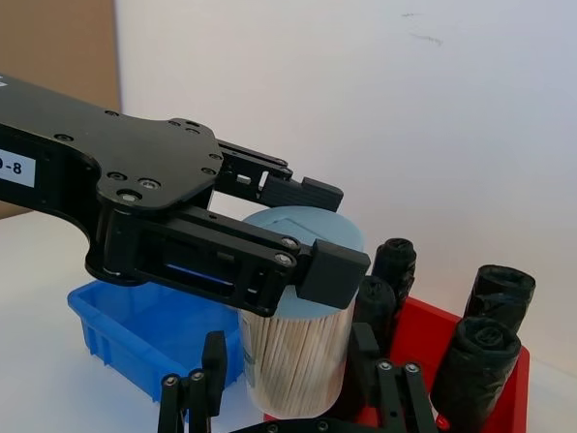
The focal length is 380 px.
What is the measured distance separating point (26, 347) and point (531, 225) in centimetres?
58.6

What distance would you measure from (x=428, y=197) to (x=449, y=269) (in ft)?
0.340

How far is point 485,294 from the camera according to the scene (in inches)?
12.90

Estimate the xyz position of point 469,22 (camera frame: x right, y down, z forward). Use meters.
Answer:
(0.199, -0.213, 0.424)

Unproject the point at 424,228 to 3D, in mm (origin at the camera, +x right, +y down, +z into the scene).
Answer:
(183, 16, 517)

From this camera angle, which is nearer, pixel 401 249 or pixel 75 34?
pixel 401 249

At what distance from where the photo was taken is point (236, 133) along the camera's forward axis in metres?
0.644

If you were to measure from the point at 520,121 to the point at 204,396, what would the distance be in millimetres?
445

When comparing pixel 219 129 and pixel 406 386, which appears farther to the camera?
pixel 219 129

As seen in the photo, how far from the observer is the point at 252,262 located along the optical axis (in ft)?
0.329

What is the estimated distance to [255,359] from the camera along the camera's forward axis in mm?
149

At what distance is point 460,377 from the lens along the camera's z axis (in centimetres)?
25.3

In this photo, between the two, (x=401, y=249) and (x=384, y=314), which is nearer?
(x=384, y=314)

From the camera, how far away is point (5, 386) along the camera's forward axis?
0.363 metres

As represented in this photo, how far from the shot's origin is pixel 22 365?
0.385m

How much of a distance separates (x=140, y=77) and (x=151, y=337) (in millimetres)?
517

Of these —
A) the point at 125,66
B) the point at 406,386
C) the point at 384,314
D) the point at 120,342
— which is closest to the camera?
the point at 406,386

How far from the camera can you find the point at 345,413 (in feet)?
1.062

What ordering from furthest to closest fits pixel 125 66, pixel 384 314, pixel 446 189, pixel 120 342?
pixel 125 66 → pixel 446 189 → pixel 120 342 → pixel 384 314

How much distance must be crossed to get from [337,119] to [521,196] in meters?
0.249

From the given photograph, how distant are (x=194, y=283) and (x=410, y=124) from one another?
17.16 inches

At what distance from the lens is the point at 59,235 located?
60.5cm

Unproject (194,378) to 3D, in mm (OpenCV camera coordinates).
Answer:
(-31, 54, 124)
